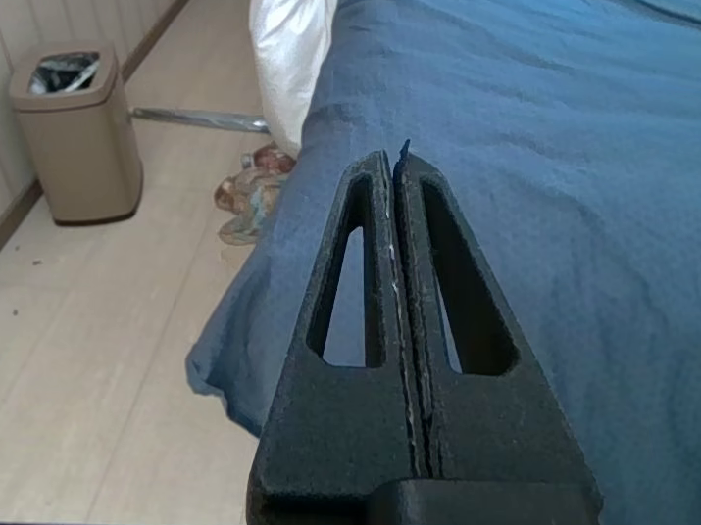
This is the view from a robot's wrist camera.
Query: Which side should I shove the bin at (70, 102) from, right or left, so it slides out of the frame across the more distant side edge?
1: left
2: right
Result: 1
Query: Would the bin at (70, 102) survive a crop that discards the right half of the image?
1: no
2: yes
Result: 2
